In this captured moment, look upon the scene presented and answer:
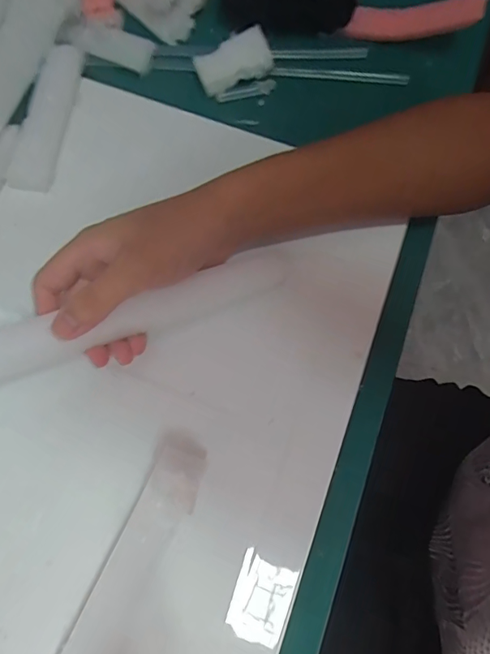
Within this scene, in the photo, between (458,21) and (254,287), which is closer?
(254,287)

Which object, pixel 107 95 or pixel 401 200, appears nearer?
pixel 401 200

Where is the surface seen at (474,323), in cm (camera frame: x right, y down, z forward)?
(54.9, -0.9, 107.5)

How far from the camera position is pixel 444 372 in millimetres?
1106

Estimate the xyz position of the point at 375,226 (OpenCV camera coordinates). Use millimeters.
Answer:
(97, -75, 337)

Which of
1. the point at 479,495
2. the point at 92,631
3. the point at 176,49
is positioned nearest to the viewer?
the point at 92,631

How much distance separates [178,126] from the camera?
35.6 cm

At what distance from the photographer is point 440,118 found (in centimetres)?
29.8

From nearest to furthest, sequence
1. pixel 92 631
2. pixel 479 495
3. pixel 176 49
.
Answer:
pixel 92 631 → pixel 479 495 → pixel 176 49

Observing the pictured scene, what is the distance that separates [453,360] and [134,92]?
0.973m

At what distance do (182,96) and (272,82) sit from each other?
0.248 feet

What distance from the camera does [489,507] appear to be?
1.042 ft

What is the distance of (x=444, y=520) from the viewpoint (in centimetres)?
36.5

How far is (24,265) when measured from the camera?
0.326 meters

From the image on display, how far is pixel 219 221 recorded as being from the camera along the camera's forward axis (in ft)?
0.892

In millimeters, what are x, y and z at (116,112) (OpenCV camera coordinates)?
(-102, -171, 359)

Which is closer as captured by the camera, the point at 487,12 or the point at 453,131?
the point at 453,131

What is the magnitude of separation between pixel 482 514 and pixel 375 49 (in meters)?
0.388

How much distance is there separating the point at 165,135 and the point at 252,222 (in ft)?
0.394

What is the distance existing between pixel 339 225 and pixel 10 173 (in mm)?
246

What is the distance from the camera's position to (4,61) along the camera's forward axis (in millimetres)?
330

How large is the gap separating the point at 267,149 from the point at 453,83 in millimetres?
228

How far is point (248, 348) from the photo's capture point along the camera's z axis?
12.14 inches
